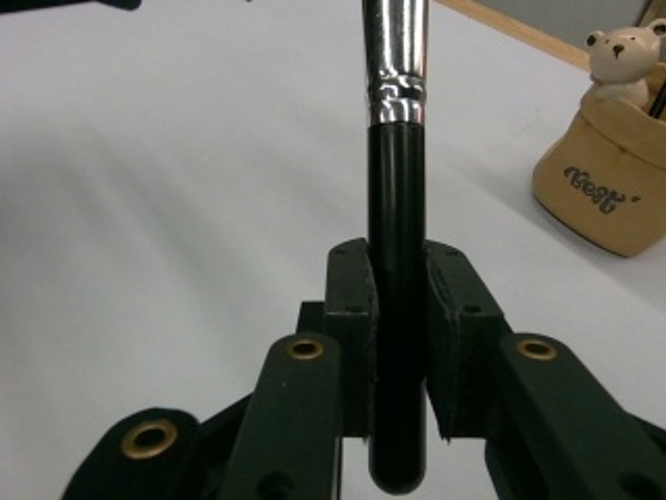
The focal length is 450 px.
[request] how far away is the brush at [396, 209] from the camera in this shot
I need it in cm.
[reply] 7.9 cm
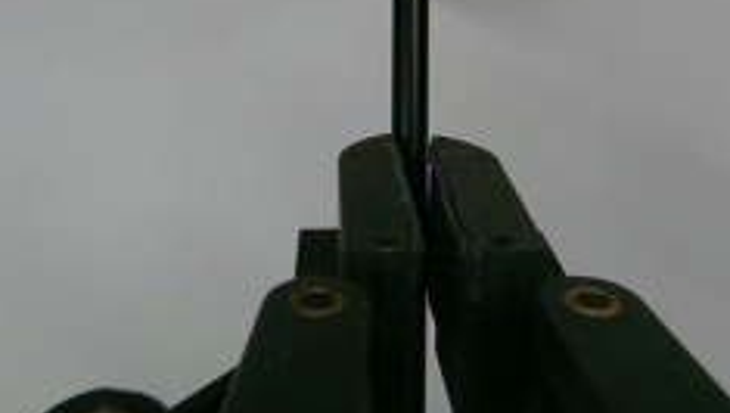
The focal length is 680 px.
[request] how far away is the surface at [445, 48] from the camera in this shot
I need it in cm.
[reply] 22.0 cm
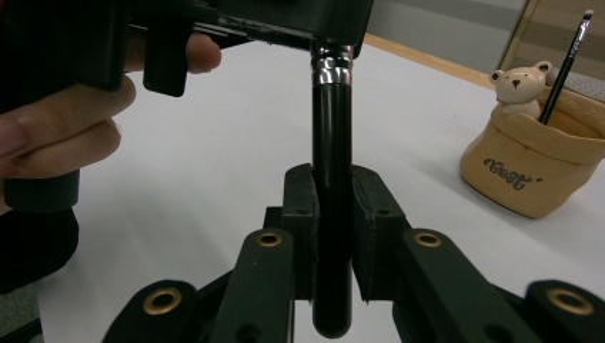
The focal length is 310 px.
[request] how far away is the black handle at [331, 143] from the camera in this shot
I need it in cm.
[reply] 7.8 cm
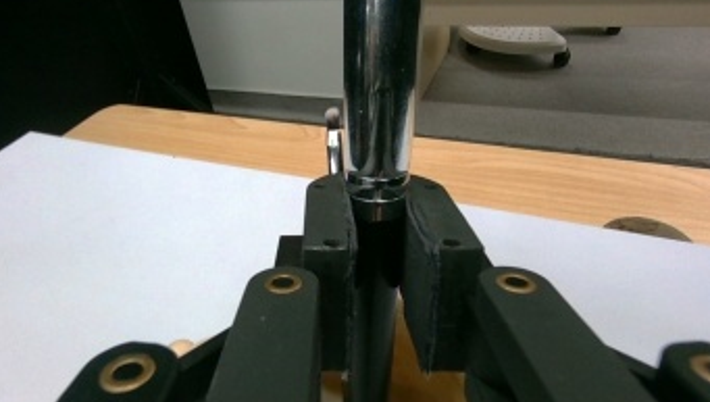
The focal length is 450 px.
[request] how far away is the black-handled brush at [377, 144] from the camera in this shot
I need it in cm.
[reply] 8.8 cm
